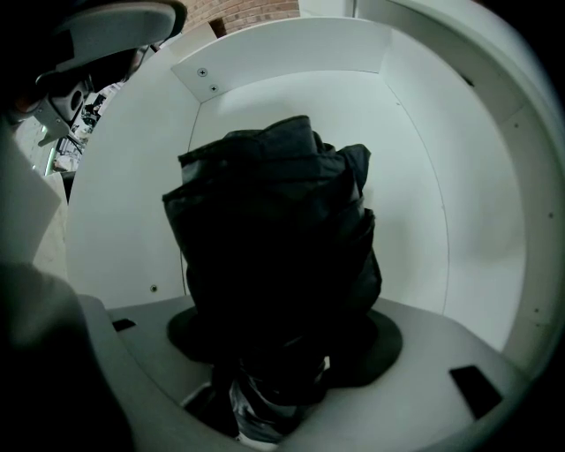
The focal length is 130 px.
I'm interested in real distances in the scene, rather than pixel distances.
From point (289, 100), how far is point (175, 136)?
0.489ft

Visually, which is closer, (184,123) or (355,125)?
(355,125)

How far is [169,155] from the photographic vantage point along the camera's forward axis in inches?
4.67

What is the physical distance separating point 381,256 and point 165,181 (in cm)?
22.8

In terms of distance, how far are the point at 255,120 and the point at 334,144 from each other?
0.094 metres

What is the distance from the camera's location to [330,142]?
0.368 ft

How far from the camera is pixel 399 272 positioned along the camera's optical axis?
9.0 cm

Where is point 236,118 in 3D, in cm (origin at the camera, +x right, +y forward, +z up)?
(-5.9, 13.7, 13.2)

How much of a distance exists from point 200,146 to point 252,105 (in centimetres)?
8.5

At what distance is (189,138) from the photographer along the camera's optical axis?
146 millimetres

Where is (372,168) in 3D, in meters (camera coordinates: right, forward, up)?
(0.082, 0.103, 0.050)

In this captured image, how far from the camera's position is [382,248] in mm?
95

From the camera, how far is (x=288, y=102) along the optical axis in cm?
12.6

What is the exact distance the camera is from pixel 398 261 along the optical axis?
3.58 inches

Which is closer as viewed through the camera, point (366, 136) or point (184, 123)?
point (366, 136)

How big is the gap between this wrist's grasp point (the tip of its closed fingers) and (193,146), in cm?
19.7

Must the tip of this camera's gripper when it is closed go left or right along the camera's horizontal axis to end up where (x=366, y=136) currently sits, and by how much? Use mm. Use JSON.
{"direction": "right", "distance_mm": 90}

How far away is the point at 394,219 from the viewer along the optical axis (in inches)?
3.75

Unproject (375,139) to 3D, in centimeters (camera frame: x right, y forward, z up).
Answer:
(9.2, 10.4, 8.5)

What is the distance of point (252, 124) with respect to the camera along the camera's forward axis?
0.429ft

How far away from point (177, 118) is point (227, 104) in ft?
0.234

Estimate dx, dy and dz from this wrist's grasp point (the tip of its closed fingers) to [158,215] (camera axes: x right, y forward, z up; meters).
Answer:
(-0.122, 0.002, 0.061)

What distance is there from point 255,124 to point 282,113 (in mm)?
33
